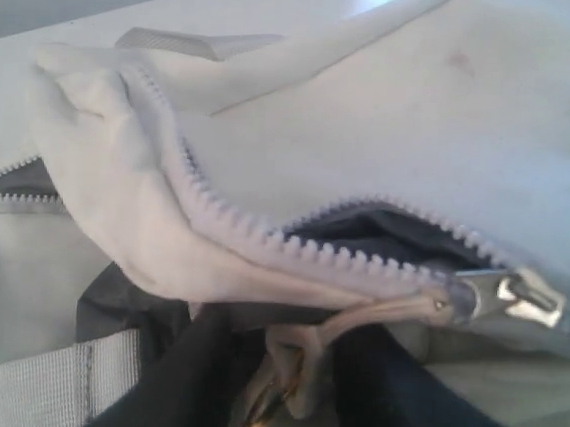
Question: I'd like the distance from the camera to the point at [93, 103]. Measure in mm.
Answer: Roughly 159 mm.

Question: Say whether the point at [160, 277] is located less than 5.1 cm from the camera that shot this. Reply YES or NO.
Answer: NO.

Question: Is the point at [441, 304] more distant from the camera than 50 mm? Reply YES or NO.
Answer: YES.

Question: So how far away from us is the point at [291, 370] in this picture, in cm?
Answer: Its depth is about 11.5 cm.

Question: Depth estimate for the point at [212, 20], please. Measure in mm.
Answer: Approximately 487 mm.

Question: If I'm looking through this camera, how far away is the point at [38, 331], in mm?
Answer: Close to 216 mm.

